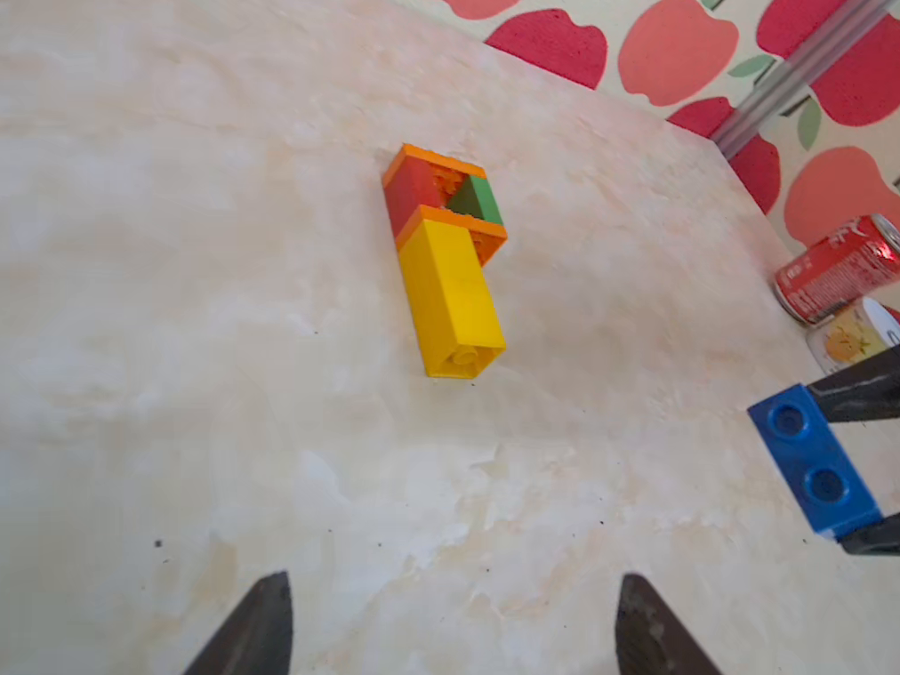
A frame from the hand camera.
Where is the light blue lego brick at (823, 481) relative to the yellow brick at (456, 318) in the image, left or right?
Right.
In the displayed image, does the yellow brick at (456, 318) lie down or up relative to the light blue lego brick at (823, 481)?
Up.
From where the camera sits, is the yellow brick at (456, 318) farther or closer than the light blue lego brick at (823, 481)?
Farther.
